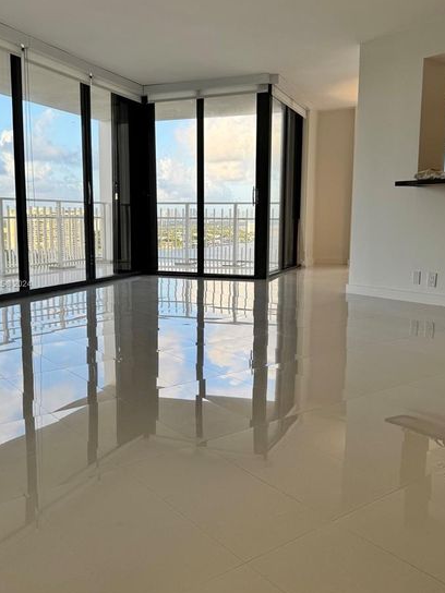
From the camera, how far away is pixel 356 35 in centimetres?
493

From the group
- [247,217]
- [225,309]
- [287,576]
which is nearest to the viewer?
[287,576]

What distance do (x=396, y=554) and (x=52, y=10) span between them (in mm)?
4569

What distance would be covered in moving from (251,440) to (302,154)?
274 inches

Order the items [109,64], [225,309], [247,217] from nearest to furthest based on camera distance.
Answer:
[225,309] → [109,64] → [247,217]

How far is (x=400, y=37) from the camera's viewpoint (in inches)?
193

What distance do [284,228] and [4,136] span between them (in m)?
4.17

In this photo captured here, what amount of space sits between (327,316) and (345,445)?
2.52 metres

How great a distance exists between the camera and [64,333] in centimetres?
372

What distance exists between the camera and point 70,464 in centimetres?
175

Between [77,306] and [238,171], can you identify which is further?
[238,171]

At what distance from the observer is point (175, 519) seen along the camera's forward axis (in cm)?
145

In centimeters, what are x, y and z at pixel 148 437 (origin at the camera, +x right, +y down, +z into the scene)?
(-28, 54, 199)

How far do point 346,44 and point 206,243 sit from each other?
3101 mm

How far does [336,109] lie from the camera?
839 centimetres

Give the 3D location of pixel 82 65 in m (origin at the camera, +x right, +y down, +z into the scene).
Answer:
(-1.55, -2.54, 5.64)

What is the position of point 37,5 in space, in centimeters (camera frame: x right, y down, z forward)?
(-150, -236, 413)

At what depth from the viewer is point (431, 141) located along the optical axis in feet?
16.4

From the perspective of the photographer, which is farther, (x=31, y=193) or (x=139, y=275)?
(x=139, y=275)

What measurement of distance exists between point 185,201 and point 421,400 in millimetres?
5268

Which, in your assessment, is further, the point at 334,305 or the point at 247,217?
the point at 247,217

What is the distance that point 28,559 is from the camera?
1271 millimetres

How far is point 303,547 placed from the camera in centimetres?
134
